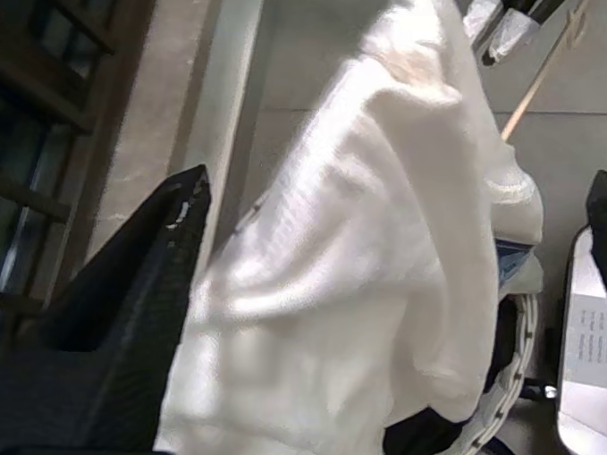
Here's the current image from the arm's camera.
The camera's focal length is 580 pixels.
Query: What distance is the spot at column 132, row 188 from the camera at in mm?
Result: 848mm
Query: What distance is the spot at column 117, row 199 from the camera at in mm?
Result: 849mm
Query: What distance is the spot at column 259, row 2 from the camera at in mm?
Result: 1139mm
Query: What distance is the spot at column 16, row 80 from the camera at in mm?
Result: 723mm
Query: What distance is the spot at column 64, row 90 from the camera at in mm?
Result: 823mm
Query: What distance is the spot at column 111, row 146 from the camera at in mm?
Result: 862mm
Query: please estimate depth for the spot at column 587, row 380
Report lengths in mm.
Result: 629mm
